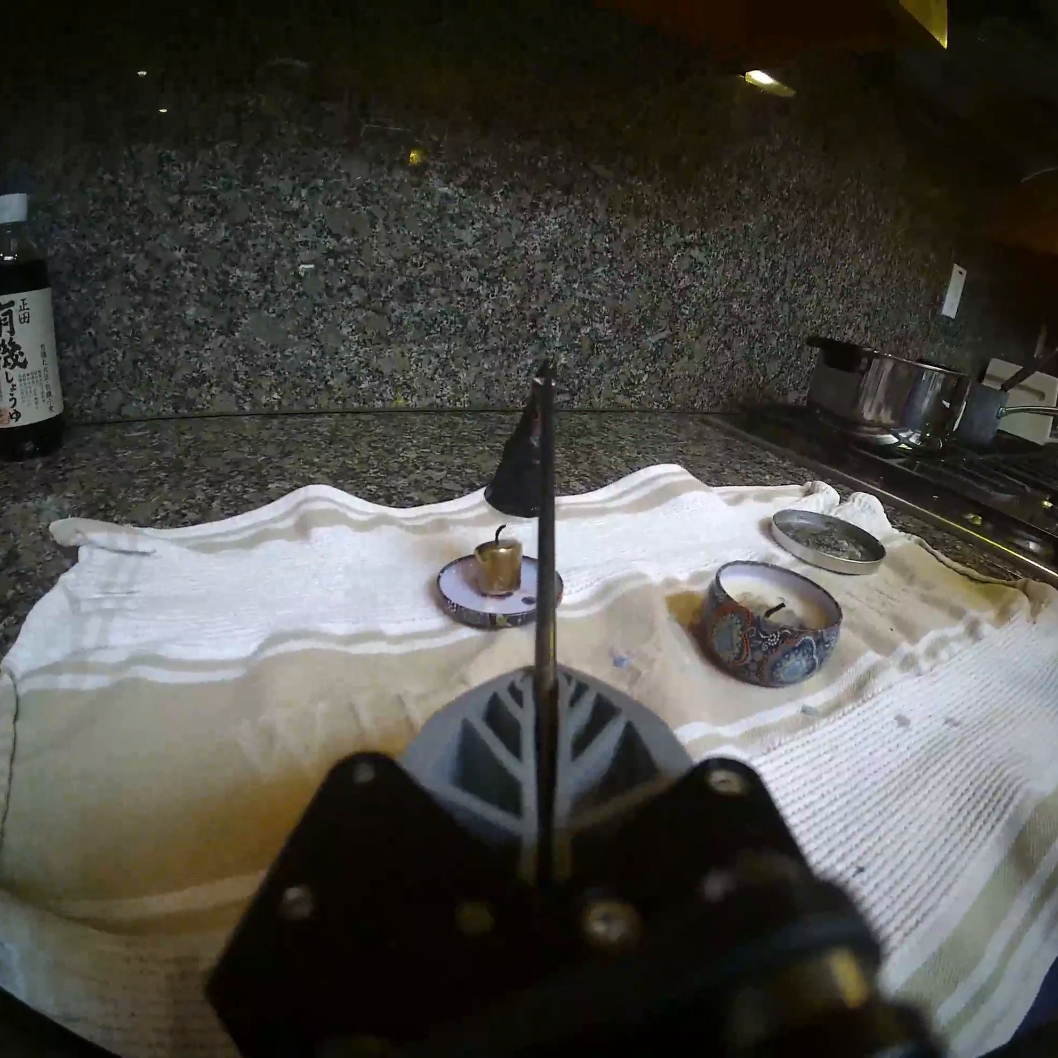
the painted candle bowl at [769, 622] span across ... 5.6cm
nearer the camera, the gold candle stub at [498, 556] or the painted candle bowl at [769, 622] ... The painted candle bowl
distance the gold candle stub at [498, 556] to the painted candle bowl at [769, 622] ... 12.1cm
